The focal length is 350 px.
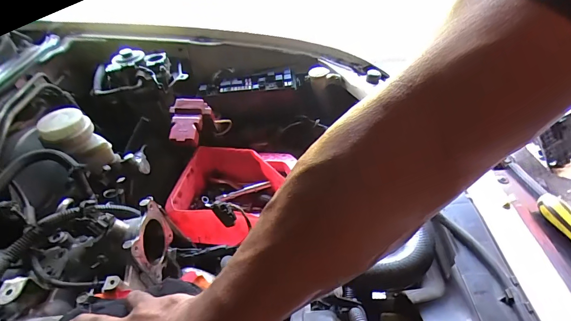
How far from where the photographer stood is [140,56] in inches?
28.20

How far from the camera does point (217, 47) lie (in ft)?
2.65

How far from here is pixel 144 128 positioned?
676 millimetres

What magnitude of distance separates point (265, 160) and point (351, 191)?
53.9 cm

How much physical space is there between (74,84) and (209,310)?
696 millimetres

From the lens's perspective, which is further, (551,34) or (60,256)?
(60,256)

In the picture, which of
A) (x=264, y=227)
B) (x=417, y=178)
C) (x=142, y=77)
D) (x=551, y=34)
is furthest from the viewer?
(x=142, y=77)

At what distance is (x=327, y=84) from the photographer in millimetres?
787

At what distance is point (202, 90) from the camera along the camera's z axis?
2.551 feet

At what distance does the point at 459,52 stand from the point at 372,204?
104 mm

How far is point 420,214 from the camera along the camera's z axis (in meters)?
0.24

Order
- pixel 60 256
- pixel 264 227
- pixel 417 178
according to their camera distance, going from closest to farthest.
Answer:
pixel 417 178 < pixel 264 227 < pixel 60 256

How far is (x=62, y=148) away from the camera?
582mm

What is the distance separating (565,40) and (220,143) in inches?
27.05

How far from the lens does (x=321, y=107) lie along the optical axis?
0.81 meters

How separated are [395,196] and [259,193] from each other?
51.8 cm

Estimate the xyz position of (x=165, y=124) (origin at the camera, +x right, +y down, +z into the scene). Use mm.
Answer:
(-249, -76, 727)

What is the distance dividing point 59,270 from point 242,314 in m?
0.30

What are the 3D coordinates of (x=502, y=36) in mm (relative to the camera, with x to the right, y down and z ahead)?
(110, -63, 177)

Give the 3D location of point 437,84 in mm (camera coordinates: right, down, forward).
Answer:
(87, -43, 200)

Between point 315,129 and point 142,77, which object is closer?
point 142,77

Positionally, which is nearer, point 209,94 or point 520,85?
point 520,85

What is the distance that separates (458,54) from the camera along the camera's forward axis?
19.3 cm
